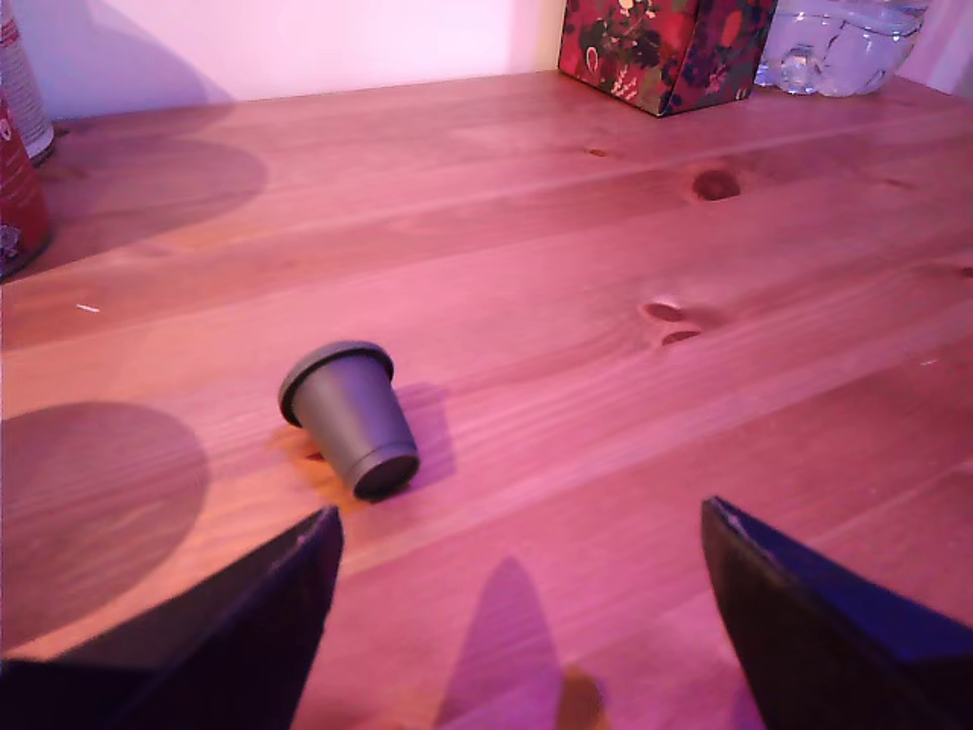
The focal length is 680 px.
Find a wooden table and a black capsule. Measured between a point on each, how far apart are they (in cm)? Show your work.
Wooden table: at (608, 227), depth ≈ 35.1 cm
Black capsule: at (348, 414), depth ≈ 19.5 cm
Offset in the image plane ≈ 13.2 cm
Depth offset = 35.1 - 19.5 = 15.6 cm
Total distance = √(offset in the image plane² + depth offset²) = √(13.2² + 15.6²) = 20.4 cm
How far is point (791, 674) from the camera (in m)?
0.09
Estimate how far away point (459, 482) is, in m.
0.21
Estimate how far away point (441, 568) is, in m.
0.19
